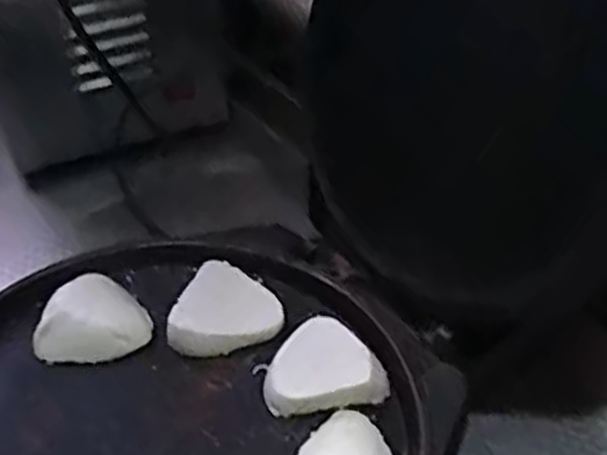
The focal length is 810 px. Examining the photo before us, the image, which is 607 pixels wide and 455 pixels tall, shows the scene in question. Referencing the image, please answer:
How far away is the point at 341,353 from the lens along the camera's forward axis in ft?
1.931

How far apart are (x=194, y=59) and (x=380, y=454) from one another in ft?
1.595

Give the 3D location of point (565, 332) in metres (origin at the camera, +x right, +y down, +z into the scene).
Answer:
(0.196, 0.079, 0.611)

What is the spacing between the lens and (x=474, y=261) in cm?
61.5

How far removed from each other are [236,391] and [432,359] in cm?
14.4

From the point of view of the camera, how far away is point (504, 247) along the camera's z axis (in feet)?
1.993

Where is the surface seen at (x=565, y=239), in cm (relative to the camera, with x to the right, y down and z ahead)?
(18.8, 0.9, 58.5)

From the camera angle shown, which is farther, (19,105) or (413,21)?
(19,105)

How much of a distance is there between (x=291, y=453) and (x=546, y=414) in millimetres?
214

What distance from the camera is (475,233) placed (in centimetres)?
61.5

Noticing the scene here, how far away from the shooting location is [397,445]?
1.828 ft

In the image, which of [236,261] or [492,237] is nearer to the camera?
[492,237]

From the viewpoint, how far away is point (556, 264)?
0.583 metres

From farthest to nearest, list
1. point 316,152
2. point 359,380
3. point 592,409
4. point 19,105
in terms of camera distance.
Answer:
point 19,105 > point 316,152 > point 592,409 > point 359,380

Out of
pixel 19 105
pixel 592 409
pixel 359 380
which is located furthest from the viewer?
pixel 19 105

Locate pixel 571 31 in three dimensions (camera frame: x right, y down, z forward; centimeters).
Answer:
(19.0, -13.9, 57.8)

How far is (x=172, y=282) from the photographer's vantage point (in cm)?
65.8

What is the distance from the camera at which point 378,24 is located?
648mm

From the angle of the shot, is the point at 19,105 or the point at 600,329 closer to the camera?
the point at 600,329

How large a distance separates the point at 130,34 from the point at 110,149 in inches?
4.80

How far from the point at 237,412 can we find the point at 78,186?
35.0 centimetres

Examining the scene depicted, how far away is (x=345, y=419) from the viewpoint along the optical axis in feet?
1.887

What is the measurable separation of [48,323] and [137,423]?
106 millimetres
